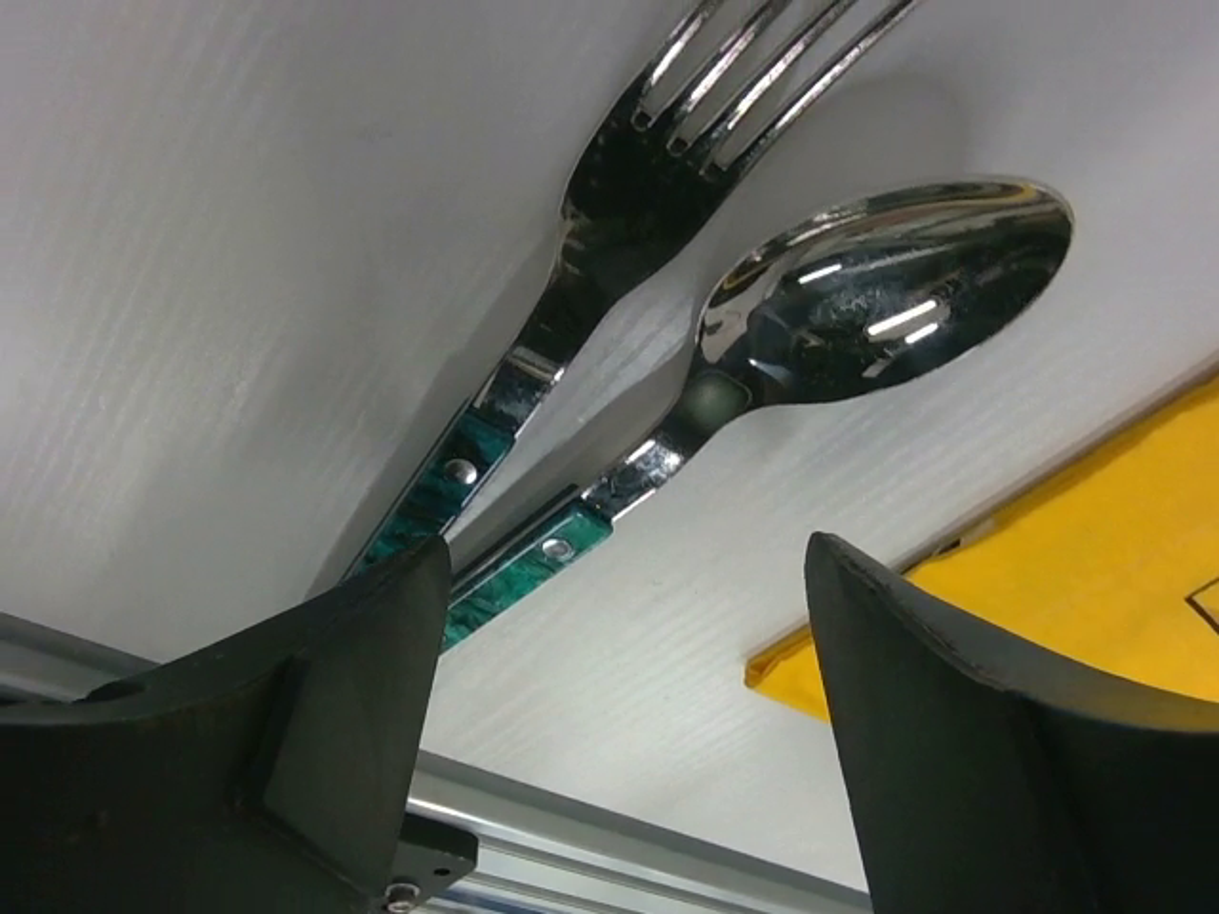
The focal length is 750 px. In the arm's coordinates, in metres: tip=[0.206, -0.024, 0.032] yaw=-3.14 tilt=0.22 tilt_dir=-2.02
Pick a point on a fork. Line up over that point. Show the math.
Fork: at (650, 181)
Going straight down, the gripper lands at: (619, 516)
Gap right in the image: about 0.006 m
Gap up in the image: about 0.069 m
Image right, in the arm's axes = (cos(yaw), sin(yaw)) = (cos(-3.14), sin(-3.14)) = (-1.000, -0.002)
Image up, in the arm's axes = (-sin(yaw), cos(yaw)) = (0.002, -1.000)
Move = gap right * image right + gap up * image up = 0.006 * (-1.000, -0.002) + 0.069 * (0.002, -1.000) = (-0.006, -0.069) m
Goal = tip + move = (0.206, -0.024) + (-0.006, -0.069) = (0.200, -0.093) m
Distance to move = sqrt((-0.006)^2 + (-0.069)^2) = 0.069 m
Already lined up (within 0.02 m)? 0.069 >= 0.02, so no
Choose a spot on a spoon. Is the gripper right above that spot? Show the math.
Spoon: at (896, 280)
Going straight down, the gripper lands at: (619, 516)
Gap right in the image: about 0.042 m
Gap up in the image: about 0.058 m
Image right, in the arm's axes = (cos(yaw), sin(yaw)) = (cos(-3.14), sin(-3.14)) = (-1.000, -0.002)
Image up, in the arm's axes = (-sin(yaw), cos(yaw)) = (0.002, -1.000)
Move = gap right * image right + gap up * image up = 0.042 * (-1.000, -0.002) + 0.058 * (0.002, -1.000) = (-0.042, -0.058) m
Goal = tip + move = (0.206, -0.024) + (-0.042, -0.058) = (0.164, -0.082) m
Distance to move = sqrt((-0.042)^2 + (-0.058)^2) = 0.072 m
Lined up (within 0.02 m)? 0.072 >= 0.02, so no
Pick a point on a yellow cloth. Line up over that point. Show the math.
Yellow cloth: at (1098, 566)
Going straight down, the gripper lands at: (619, 516)
Gap right in the image: about 0.122 m
Gap up in the image: about -0.032 m
Image right, in the arm's axes = (cos(yaw), sin(yaw)) = (cos(-3.14), sin(-3.14)) = (-1.000, -0.002)
Image up, in the arm's axes = (-sin(yaw), cos(yaw)) = (0.002, -1.000)
Move = gap right * image right + gap up * image up = 0.122 * (-1.000, -0.002) + (-0.032) * (0.002, -1.000) = (-0.122, 0.032) m
Goal = tip + move = (0.206, -0.024) + (-0.122, 0.032) = (0.084, 0.008) m
Distance to move = sqrt((-0.122)^2 + 0.032^2) = 0.126 m
Already lined up (within 0.02 m)? 0.126 >= 0.02, so no
